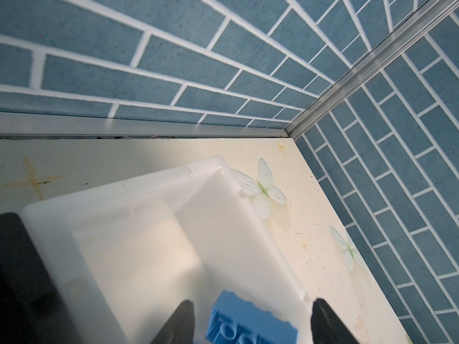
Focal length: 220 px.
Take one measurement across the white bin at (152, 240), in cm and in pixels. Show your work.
Physical span: about 12.6 cm
Edges: (68, 308), (281, 254)
Apparent span = sqrt((281 - 68)^2 + (308 - 254)^2) = 220 px
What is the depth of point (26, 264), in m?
0.08
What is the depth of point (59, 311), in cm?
7.6
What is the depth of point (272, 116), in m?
0.46
